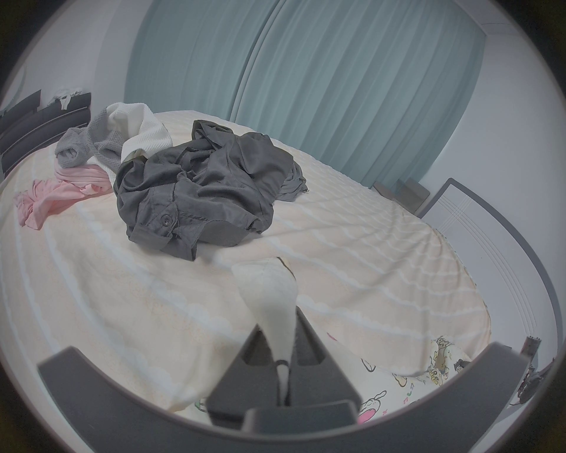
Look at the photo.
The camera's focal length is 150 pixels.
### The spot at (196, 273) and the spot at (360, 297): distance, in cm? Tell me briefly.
Somewhere around 25.6 centimetres.

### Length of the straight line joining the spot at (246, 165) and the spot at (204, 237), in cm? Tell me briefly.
About 17.8 centimetres.

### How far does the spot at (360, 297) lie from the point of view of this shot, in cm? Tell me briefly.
It's about 23.0 centimetres away.

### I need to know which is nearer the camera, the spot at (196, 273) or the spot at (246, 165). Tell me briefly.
Should be the spot at (196, 273).

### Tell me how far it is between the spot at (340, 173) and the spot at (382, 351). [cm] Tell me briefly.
93.5 centimetres

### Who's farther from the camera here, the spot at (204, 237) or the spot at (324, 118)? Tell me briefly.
the spot at (324, 118)

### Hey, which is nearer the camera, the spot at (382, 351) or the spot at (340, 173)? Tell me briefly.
The nearer one is the spot at (382, 351).

